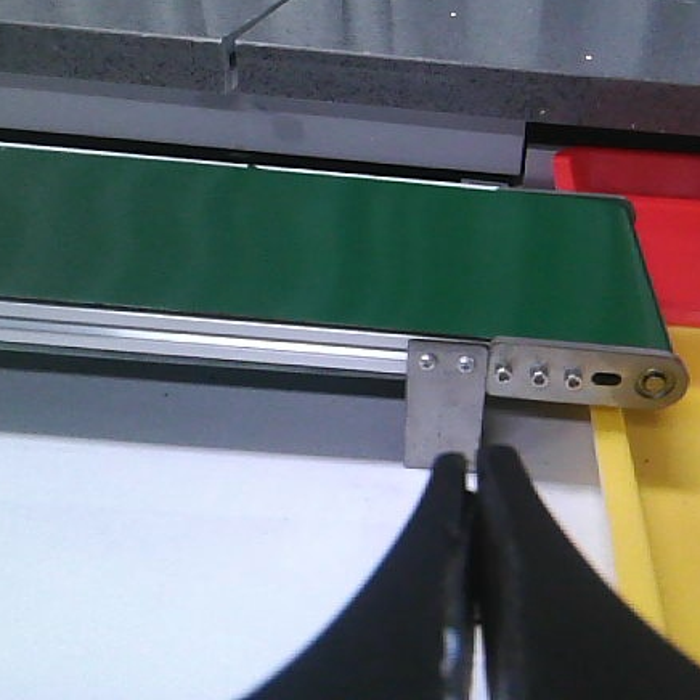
**Question:** Tell me how far the end effector's fingertips are from the metal bracket @ (447, 371). In cm, please. Roughly is fine. Reply in plain English.
**Answer:** Approximately 21 centimetres.

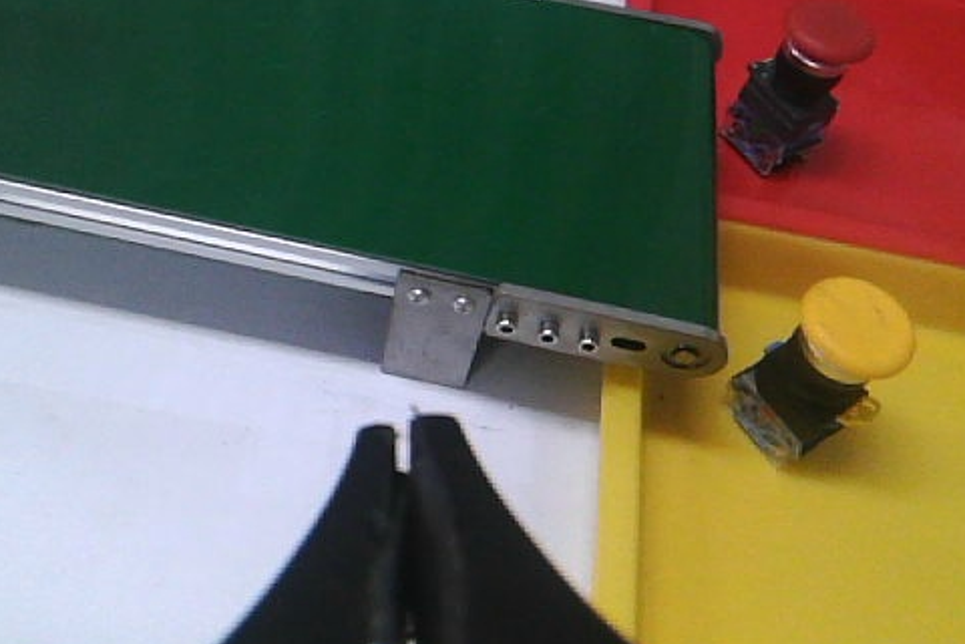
**Question:** Tell me how far the end effector's fingertips are from the red-capped button @ (829, 31). In cm, please. Roughly is fine. Reply in plain English.
**Answer:** Approximately 36 centimetres.

